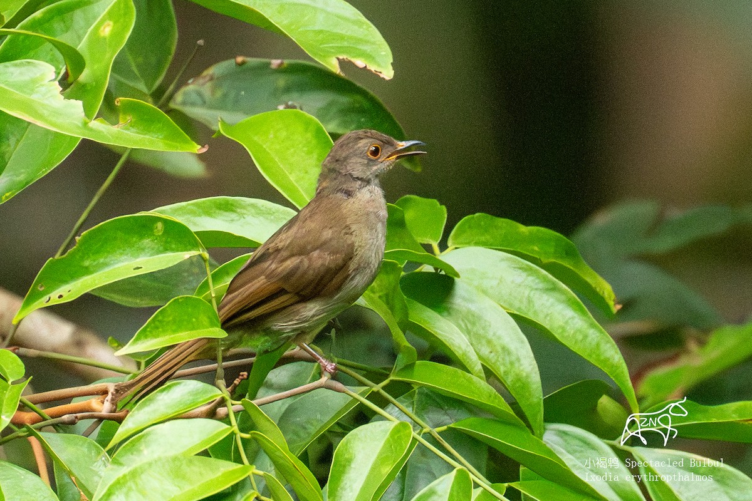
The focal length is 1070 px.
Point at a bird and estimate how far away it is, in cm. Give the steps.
Position in the image: (303, 262)
Edge pixels: (118, 399), (416, 140)
Span in the image = sqrt((416 - 118)^2 + (399 - 140)^2) = 395 px
Real span: about 16.9 cm
Distance = focal length * real span / span in the image = 1070 * 16.9 / 395 = 45.8 cm
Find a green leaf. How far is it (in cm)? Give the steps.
Position in the image: (281, 89)
Edge pixels: (181, 87), (391, 114)
Span in the image = sqrt((391 - 181)^2 + (114 - 87)^2) = 212 px
Real span: about 9.9 cm
Distance = focal length * real span / span in the image = 1070 * 9.9 / 212 = 50.0 cm
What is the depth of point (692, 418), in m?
0.395
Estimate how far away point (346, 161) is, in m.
0.494
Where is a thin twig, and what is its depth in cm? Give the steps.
Position in the image: (93, 203)
Edge pixels: (56, 257), (130, 149)
Span in the image = sqrt((130 - 56)^2 + (257 - 149)^2) = 131 px
Real span: about 5.5 cm
Distance = focal length * real span / span in the image = 1070 * 5.5 / 131 = 44.9 cm
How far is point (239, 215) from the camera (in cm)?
41.4
